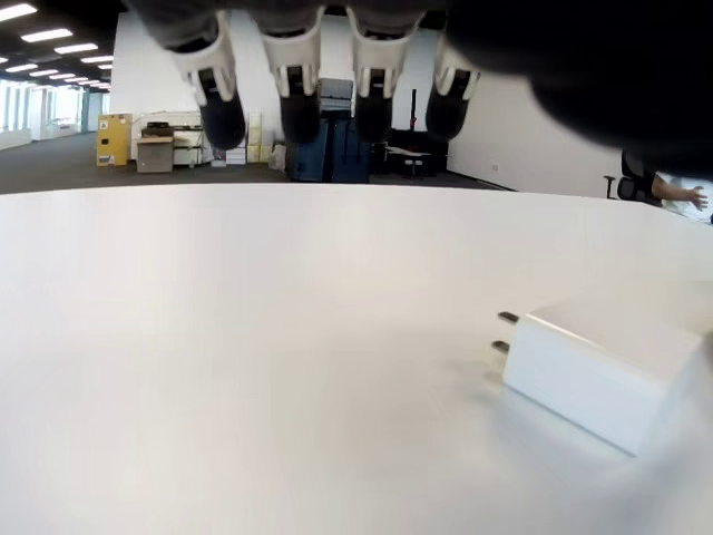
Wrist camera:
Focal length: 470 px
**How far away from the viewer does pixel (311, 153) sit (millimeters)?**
4925

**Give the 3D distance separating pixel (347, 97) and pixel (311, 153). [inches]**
38.3

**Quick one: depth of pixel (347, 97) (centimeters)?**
532.8

